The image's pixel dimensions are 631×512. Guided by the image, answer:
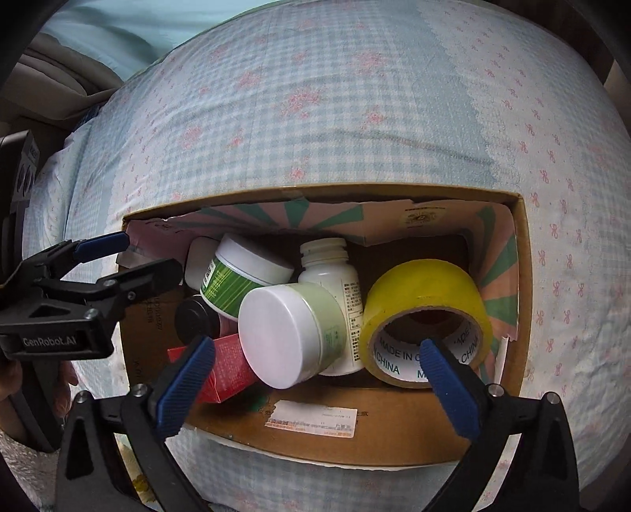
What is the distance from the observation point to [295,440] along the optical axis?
0.133 meters

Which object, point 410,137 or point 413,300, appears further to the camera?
point 410,137

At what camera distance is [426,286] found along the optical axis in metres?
0.132

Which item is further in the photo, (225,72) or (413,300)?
(225,72)

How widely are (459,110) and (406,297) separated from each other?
0.220m

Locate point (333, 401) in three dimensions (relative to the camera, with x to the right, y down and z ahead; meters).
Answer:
(0.014, 0.107, 0.176)

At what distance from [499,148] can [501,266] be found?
0.150 meters

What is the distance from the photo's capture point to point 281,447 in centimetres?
12.7

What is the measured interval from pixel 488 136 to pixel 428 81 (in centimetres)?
9.3

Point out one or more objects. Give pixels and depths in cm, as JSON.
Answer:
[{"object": "white-lidded jar", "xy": [288, 335], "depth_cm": 13.3}, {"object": "red carton", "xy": [225, 370], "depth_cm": 15.1}]

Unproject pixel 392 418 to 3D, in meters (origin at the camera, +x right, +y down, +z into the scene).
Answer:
(0.056, 0.109, 0.147)

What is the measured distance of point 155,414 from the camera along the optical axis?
0.194 feet

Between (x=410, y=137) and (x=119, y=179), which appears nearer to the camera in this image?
(x=410, y=137)

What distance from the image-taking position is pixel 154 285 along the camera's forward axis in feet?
0.357

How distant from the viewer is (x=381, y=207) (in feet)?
0.420

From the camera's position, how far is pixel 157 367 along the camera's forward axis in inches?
7.81

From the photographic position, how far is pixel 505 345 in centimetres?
10.6

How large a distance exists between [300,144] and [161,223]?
6.23 inches
